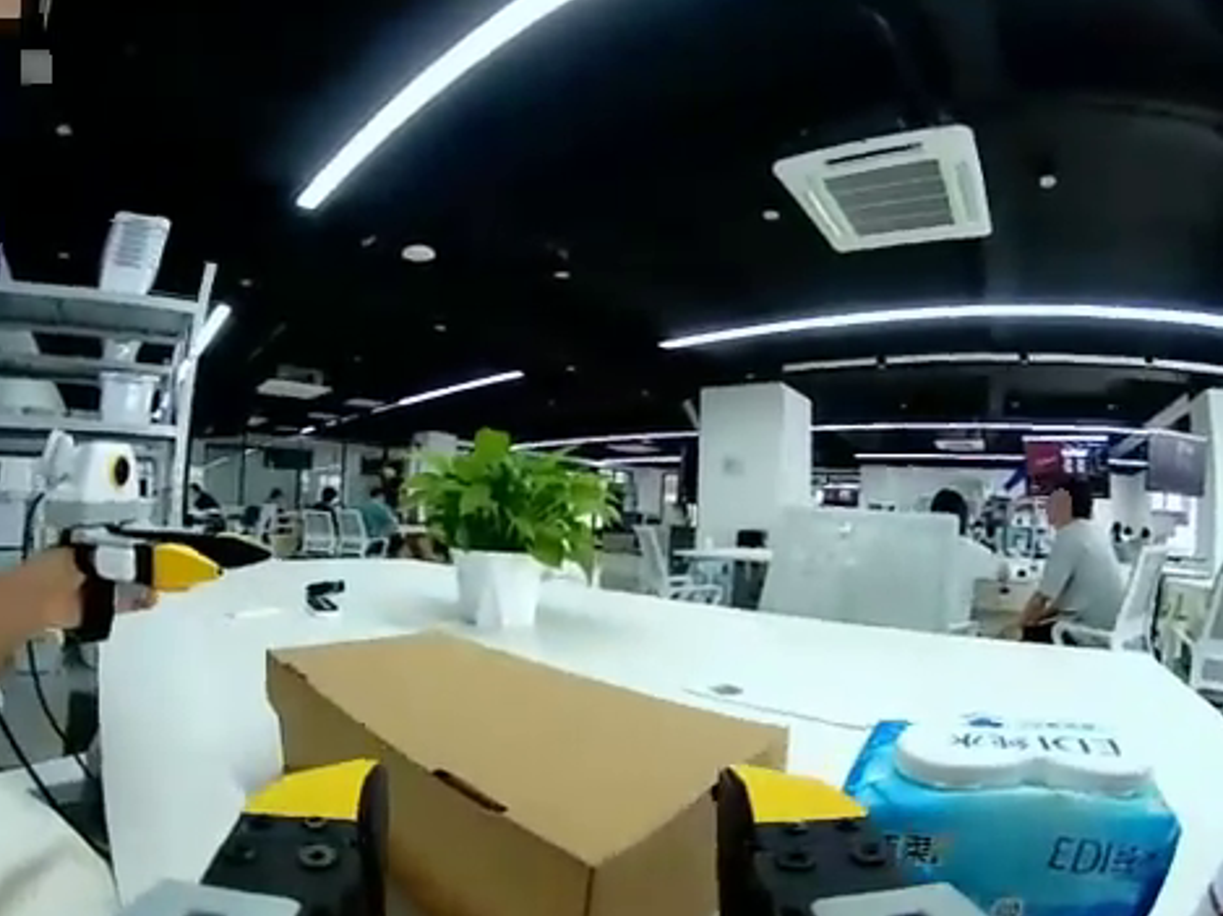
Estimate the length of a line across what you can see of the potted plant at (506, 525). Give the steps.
Actual size ≈ 28.7 cm
Edges: (451, 553), (604, 479)
Size in pixels = √((604 - 451)² + (553 - 479)²) = 170 px
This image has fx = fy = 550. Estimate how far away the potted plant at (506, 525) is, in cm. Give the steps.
Depth = focal length · actual size / size in pixels = 550 · 28.7 / 170 = 92.9 cm
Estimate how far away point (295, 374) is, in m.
5.170
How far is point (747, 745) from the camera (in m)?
0.221
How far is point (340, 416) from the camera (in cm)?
571.0
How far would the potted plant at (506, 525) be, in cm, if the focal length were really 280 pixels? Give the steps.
Depth = focal length · actual size / size in pixels = 280 · 28.7 / 170 = 47.3 cm
